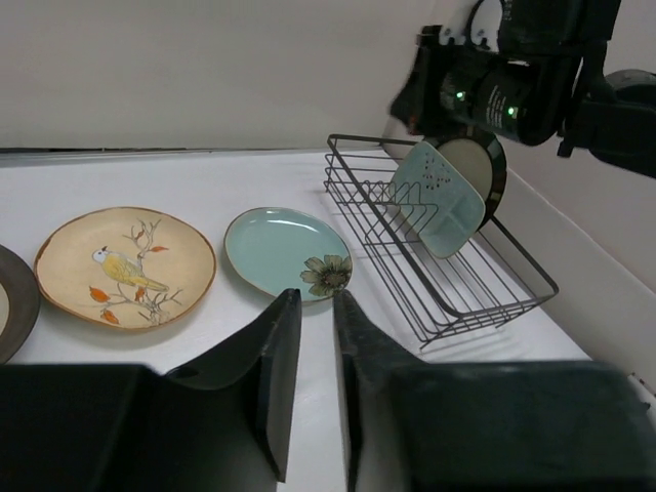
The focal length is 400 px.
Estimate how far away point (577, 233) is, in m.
0.735
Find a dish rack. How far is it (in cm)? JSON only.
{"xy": [490, 282], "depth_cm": 76.4}
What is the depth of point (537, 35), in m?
0.275
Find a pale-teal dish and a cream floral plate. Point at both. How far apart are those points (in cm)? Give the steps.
Pale-teal dish: pixel (279, 248), depth ~ 61.7 cm
Cream floral plate: pixel (130, 269), depth ~ 49.6 cm
Gap in the image plane ~ 17.2 cm
Depth gap = 61.7 - 49.6 = 12.1 cm
Straight-line distance = sqrt(gap in the image plane**2 + depth gap**2) = sqrt(17.2**2 + 12.1**2) = 21.0 cm
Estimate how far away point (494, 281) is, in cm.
77.1
